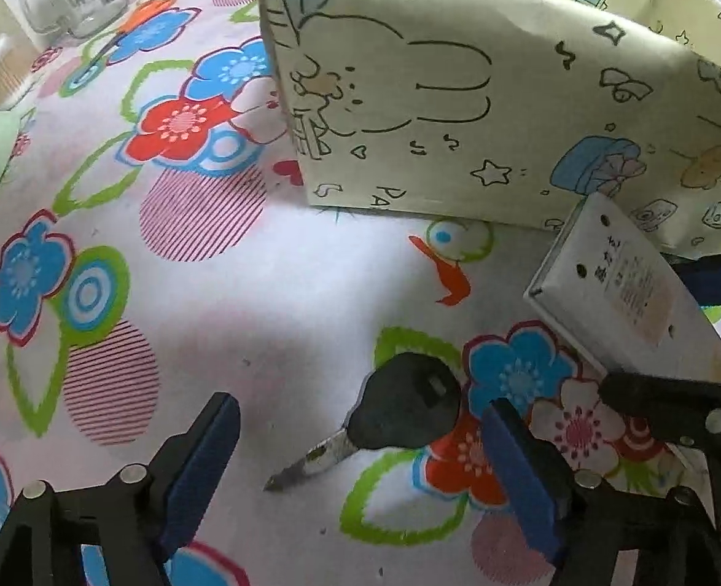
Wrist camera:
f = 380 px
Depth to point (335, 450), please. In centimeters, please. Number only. 11.8
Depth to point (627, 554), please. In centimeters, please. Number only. 9.4
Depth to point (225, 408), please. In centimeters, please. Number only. 9.6
